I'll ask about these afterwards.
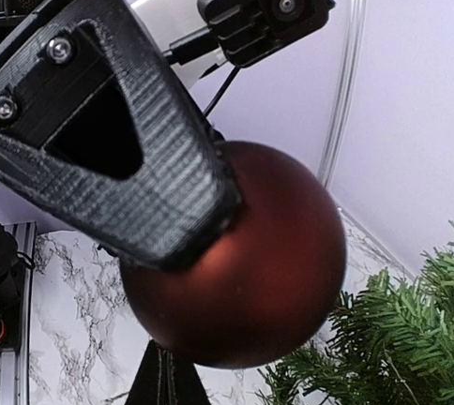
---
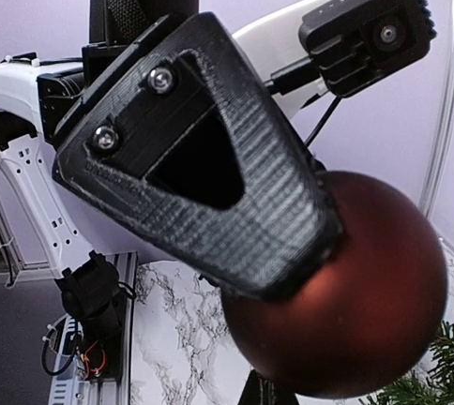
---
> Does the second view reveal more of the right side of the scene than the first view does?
no
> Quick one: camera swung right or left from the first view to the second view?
left
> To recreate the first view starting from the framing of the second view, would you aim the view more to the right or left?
right
